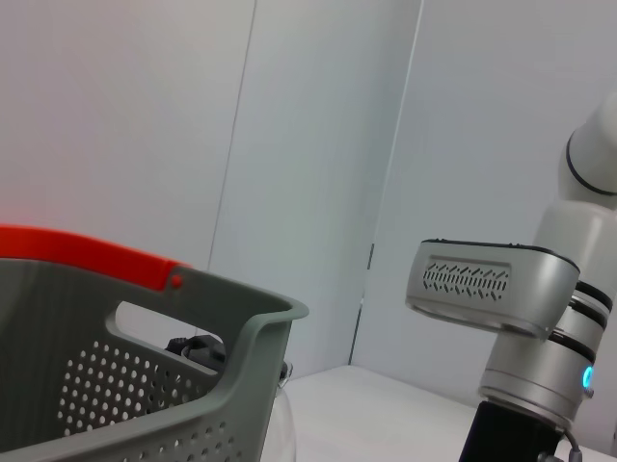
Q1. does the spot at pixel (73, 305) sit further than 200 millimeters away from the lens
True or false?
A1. true

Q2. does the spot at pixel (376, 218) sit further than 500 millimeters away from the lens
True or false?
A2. true

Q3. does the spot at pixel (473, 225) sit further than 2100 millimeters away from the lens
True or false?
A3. false

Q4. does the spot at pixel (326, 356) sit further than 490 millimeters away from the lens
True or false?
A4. true

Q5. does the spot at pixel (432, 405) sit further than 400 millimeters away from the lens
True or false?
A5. true

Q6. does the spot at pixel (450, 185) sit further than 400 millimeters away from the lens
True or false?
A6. true

